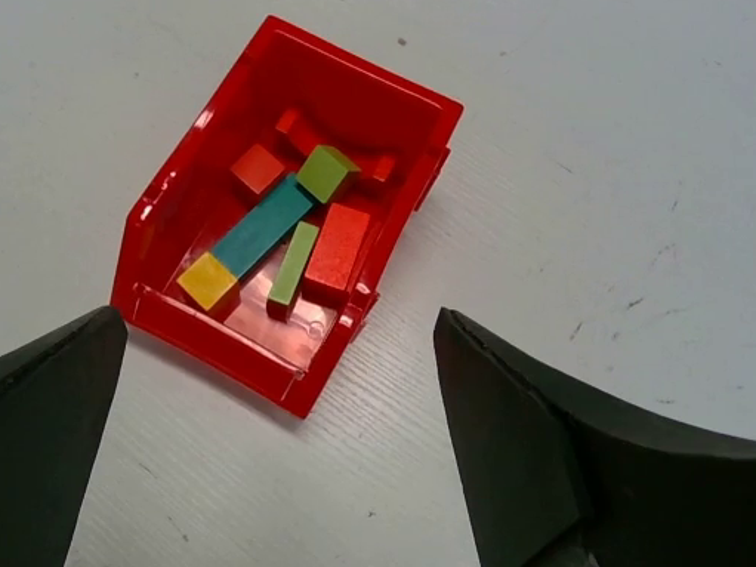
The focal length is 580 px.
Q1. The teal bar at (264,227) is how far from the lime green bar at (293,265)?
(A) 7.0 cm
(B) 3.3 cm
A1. (B)

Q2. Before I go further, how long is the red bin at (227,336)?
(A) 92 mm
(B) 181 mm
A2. (B)

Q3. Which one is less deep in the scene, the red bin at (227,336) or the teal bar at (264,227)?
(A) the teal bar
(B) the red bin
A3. (B)

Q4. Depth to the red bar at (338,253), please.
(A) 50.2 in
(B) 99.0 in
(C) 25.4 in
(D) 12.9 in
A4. (D)

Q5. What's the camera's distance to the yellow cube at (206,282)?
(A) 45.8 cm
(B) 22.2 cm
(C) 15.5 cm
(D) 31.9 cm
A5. (D)

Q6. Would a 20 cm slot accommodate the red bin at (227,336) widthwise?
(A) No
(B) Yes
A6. (B)

